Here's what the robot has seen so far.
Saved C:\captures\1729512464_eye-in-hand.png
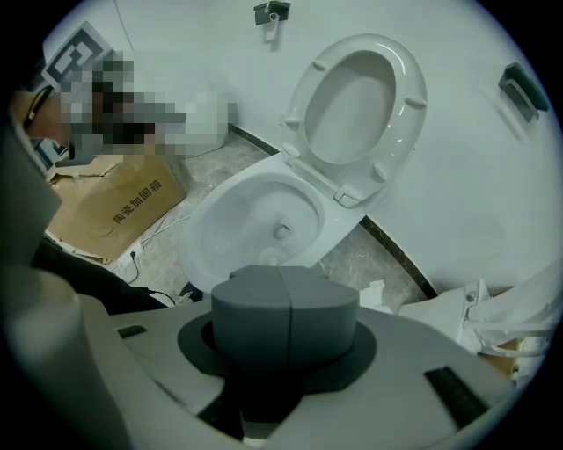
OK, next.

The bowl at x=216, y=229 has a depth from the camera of 36.6 cm.
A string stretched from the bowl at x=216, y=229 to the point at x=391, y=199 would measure 82.1 cm.
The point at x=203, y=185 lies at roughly 87.0 cm from the camera.
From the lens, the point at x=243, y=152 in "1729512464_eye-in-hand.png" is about 109.4 cm away.
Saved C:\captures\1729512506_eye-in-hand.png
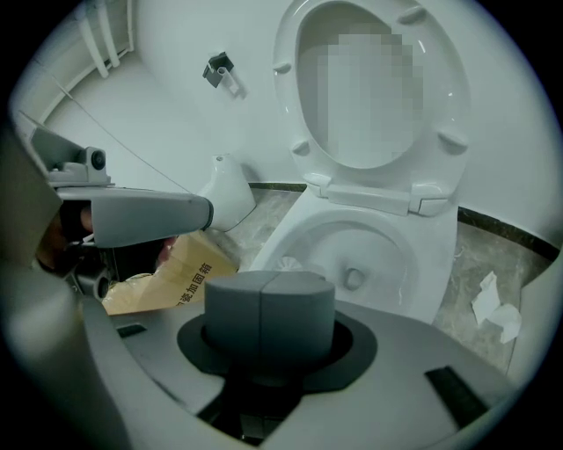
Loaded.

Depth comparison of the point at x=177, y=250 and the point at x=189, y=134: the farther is the point at x=189, y=134.
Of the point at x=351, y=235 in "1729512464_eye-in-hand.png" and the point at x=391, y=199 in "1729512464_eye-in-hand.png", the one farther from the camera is the point at x=351, y=235 in "1729512464_eye-in-hand.png".
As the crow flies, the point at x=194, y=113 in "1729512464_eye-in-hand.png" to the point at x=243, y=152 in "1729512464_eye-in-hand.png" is 51.6 cm.
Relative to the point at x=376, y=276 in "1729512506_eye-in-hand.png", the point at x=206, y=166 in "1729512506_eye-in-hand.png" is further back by 117.7 cm.
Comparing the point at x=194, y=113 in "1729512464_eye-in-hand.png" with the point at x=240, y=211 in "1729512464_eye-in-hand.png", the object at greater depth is the point at x=194, y=113 in "1729512464_eye-in-hand.png".
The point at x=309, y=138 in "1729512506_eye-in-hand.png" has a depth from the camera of 25.1 cm.
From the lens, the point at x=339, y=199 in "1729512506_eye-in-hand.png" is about 28.5 cm away.
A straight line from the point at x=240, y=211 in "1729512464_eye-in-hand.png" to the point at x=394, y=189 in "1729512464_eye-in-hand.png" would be 73.7 cm long.
